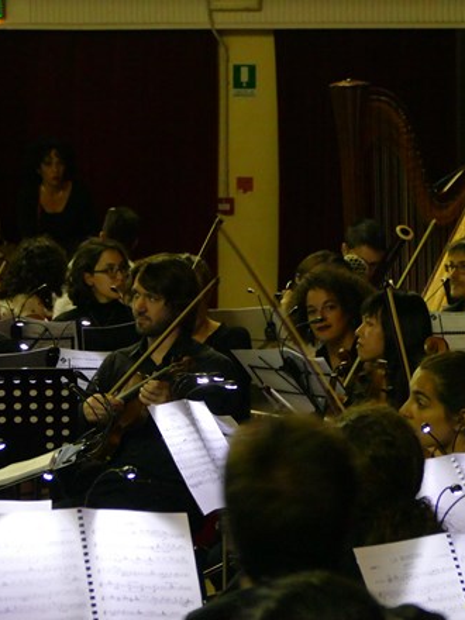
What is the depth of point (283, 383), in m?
8.315
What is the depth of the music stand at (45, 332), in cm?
1005.7
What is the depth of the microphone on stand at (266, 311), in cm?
1028.0
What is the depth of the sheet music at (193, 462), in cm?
683.6
